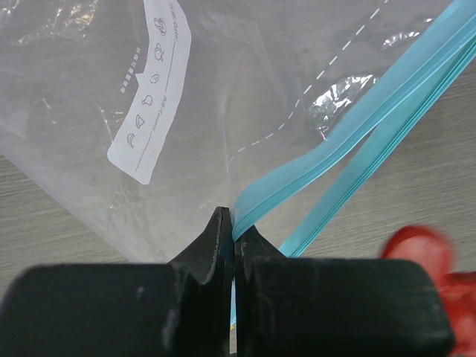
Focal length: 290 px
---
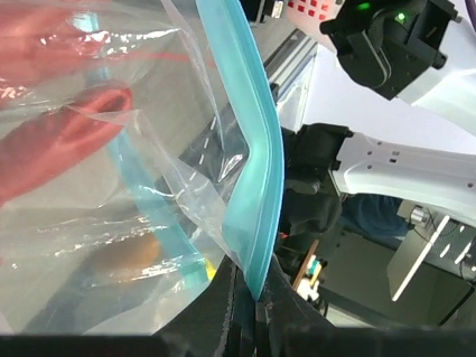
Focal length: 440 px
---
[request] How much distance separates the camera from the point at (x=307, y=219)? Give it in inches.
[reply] 22.6 inches
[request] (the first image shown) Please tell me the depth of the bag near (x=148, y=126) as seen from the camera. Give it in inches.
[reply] 10.9 inches
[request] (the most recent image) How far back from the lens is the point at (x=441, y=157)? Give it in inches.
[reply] 18.5 inches
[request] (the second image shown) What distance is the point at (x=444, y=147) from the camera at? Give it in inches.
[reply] 31.8 inches
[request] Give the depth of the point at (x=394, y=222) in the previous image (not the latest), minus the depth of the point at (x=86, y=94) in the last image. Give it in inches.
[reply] 4.8 inches
